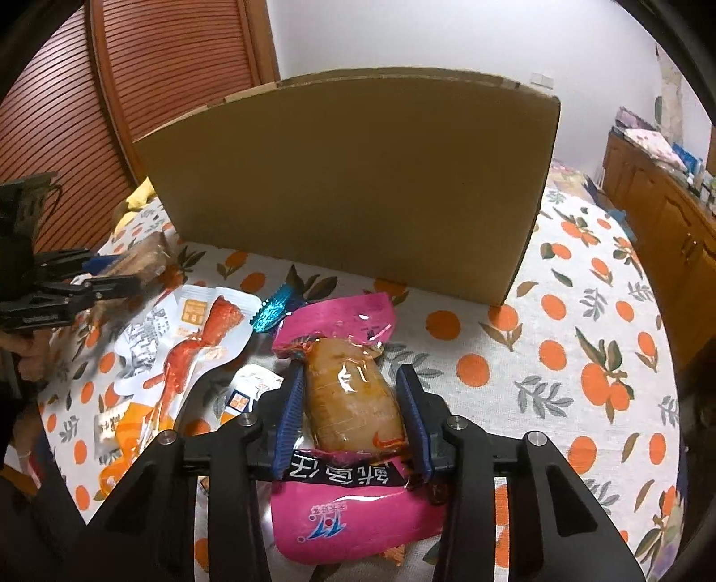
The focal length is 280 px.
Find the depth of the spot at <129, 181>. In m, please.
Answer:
0.611m
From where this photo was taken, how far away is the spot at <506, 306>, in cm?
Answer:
15.3cm
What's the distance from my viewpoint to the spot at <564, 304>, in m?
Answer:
0.147m
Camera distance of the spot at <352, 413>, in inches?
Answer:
3.6in
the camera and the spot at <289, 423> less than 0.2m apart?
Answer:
yes
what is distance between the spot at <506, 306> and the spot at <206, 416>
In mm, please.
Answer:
188mm
